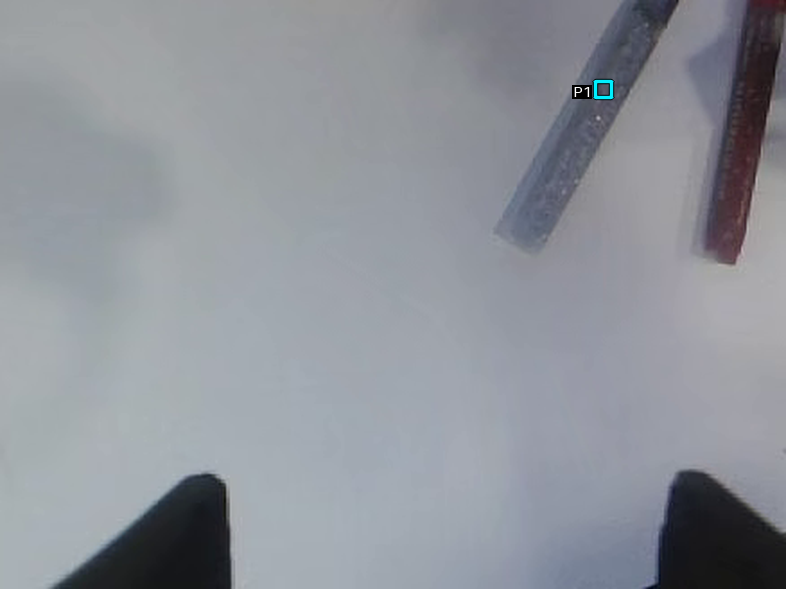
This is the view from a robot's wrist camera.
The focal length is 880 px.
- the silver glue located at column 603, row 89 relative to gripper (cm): 6.0 to the right, 2.8 up, 23.4 forward
